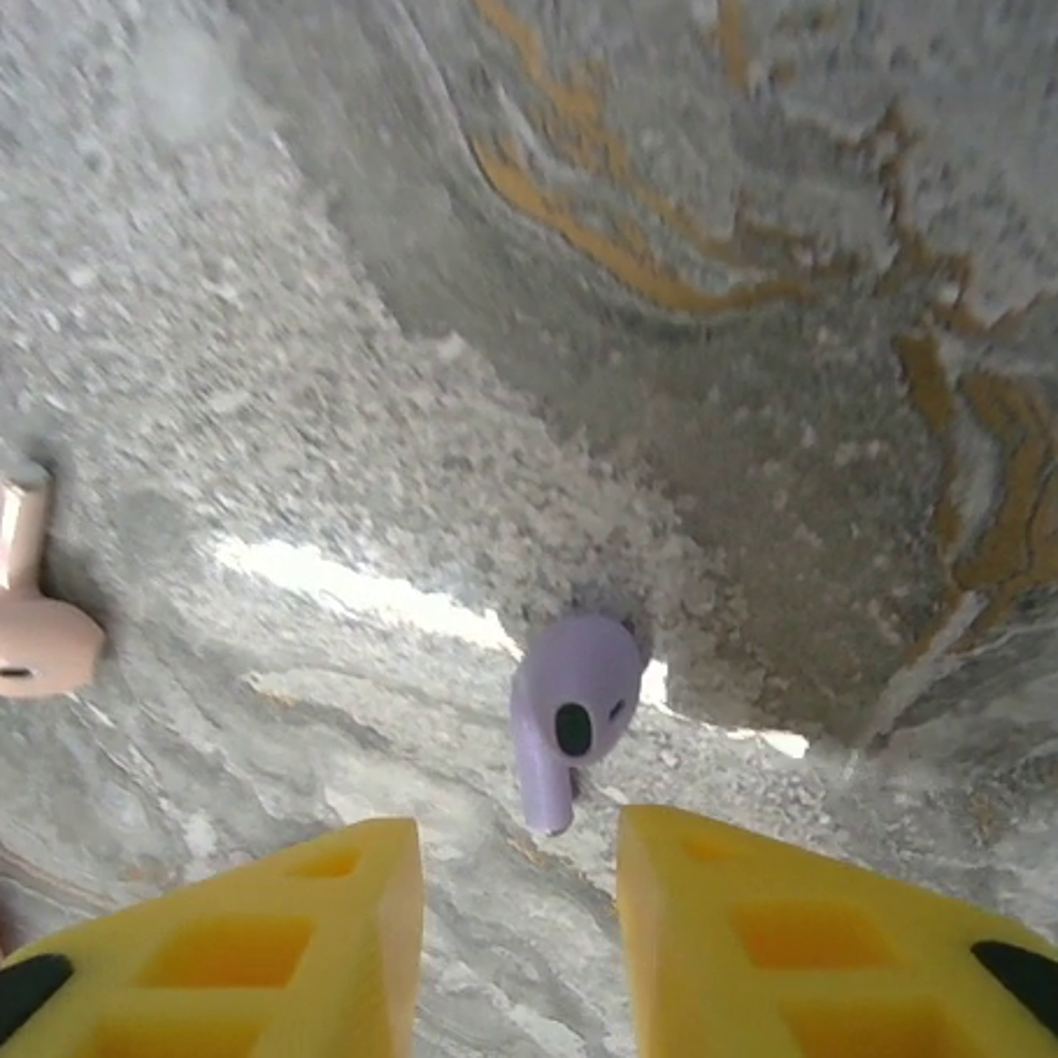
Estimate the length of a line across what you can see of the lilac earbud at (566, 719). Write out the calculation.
Physical size ~ 1.2 cm
Edges: (513, 693), (613, 743)
Size in the image = sqrt((613 - 513)**2 + (743 - 693)**2) = 112 px
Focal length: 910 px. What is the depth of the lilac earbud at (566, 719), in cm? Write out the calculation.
Depth = focal length * physical size / size in the image = 910 * 1.2 / 112 = 9.8 cm
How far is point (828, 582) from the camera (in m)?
0.093
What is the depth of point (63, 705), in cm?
13.8
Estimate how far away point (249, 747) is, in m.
0.129
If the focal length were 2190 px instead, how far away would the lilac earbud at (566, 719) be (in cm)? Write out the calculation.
Depth = focal length * physical size / size in the image = 2190 * 1.2 / 112 = 23.5 cm
